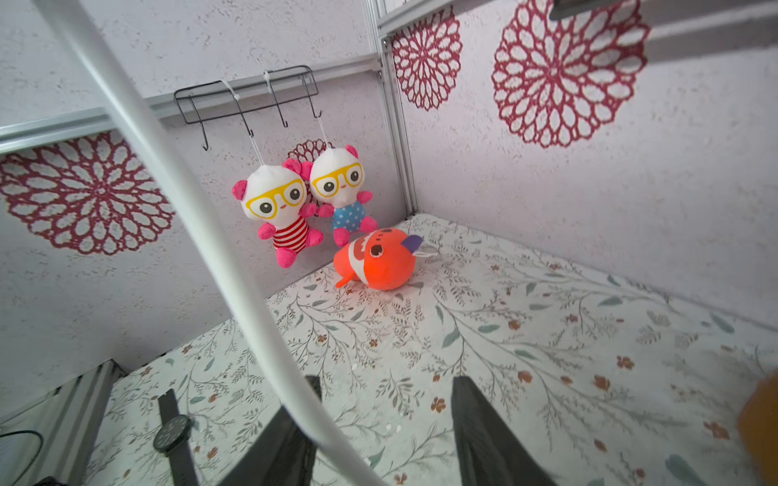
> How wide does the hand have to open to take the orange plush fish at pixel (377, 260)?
about 9.8 centimeters
